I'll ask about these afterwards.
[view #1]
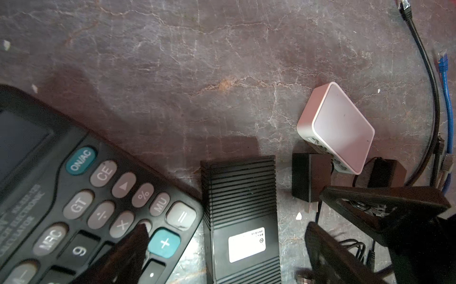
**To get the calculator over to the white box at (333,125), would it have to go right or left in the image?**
right

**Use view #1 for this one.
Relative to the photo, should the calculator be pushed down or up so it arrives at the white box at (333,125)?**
up

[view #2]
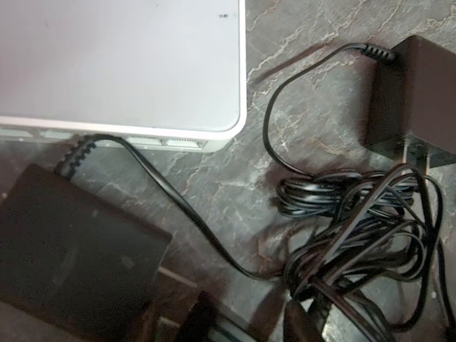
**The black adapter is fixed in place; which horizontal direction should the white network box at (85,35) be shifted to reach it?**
right

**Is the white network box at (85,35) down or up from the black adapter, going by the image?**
up

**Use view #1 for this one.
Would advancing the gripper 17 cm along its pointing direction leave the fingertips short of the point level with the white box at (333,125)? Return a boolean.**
False

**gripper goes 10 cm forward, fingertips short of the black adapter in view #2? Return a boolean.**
False

